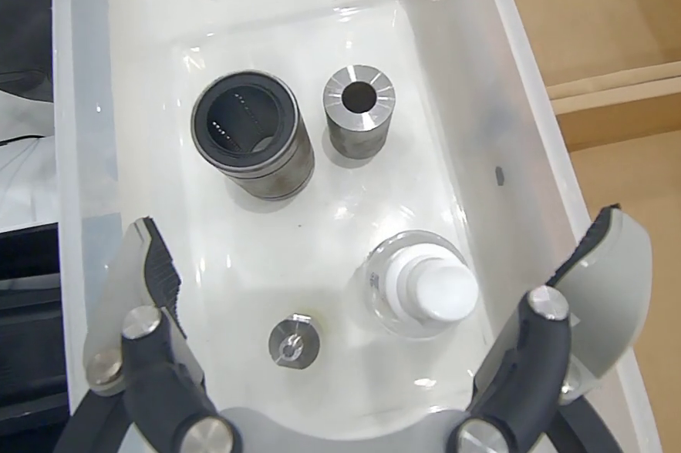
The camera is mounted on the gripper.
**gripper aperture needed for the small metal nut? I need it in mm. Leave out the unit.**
24

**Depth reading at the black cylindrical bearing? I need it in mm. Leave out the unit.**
222

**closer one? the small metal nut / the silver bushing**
small metal nut

